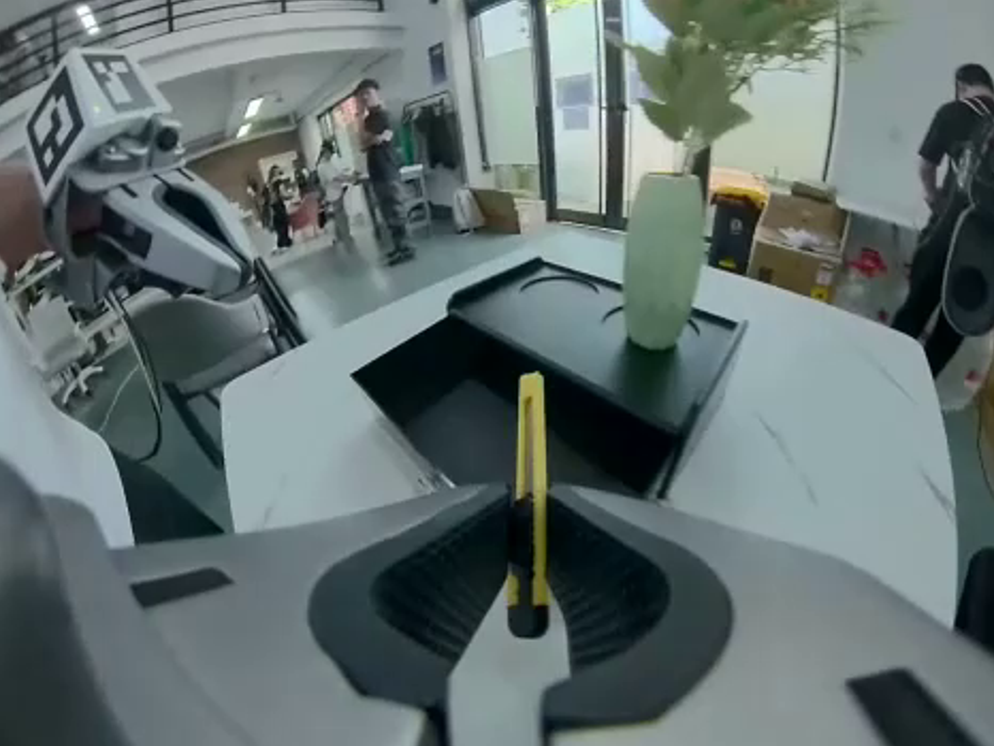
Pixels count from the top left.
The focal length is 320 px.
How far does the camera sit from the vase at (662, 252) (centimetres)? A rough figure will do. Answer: 20cm.
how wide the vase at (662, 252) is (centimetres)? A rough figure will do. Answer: 5cm.
